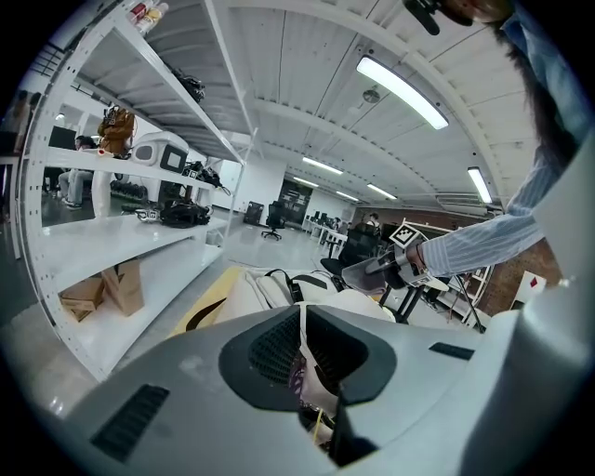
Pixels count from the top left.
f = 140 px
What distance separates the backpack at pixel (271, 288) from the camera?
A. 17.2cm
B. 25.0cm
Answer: B.
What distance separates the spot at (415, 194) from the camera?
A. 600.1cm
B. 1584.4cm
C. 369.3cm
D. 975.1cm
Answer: C.
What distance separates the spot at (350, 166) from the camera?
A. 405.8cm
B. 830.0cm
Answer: A.
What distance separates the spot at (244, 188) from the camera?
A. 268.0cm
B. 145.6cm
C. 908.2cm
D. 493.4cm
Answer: D.
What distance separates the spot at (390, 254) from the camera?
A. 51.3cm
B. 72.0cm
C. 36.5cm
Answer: C.
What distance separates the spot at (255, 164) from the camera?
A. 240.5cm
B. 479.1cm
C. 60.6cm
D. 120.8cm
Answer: B.
